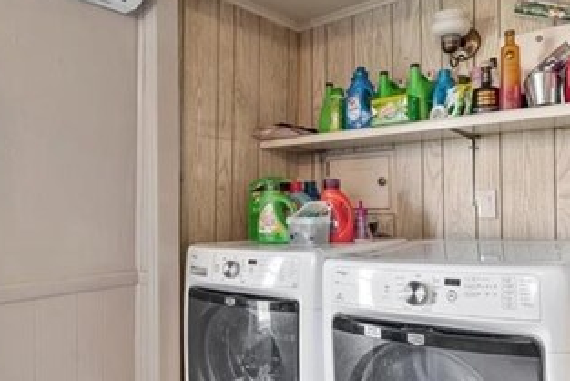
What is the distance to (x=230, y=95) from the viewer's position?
229 centimetres

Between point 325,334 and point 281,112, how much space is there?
57.8 inches

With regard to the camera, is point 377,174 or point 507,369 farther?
point 377,174

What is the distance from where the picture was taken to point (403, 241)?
190 cm

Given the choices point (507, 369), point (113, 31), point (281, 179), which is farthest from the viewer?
point (281, 179)

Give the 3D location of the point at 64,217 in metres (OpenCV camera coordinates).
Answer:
(-0.82, 0.11, 1.76)

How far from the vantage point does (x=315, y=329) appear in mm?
1446

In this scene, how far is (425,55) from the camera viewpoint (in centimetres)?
220

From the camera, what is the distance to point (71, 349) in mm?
1749

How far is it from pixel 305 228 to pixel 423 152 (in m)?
0.74

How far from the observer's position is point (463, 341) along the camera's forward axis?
1.07 metres

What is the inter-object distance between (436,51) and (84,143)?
157 cm

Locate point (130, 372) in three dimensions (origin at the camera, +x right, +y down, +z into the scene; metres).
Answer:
(-0.65, 0.77, 1.92)

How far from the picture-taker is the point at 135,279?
194cm

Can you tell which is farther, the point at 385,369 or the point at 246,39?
the point at 246,39

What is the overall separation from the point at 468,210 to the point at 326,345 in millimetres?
1018

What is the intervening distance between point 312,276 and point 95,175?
98 cm

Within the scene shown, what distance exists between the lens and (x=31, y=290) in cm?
165

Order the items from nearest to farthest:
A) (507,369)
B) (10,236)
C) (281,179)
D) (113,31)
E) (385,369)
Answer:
(507,369), (385,369), (10,236), (113,31), (281,179)

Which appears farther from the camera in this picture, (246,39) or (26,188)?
(246,39)

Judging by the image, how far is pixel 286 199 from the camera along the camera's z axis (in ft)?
6.49

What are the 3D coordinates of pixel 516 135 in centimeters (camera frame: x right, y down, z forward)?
(95, -22, 191)

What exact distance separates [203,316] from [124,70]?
1049mm
